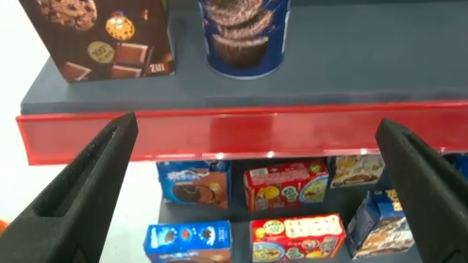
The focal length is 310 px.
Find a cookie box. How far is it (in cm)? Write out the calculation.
Position in the image: (295, 238)
Edge pixels: (252, 241), (345, 235)
Span in pixels = √((345 - 252)² + (241 - 235)²) = 93 px
Actual span ≈ 14.3 cm
Depth = focal length × actual span / span in pixels = 310 × 14.3 / 93 = 47.7 cm
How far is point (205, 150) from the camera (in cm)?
23.9
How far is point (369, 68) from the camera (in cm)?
24.0
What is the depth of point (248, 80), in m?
0.236
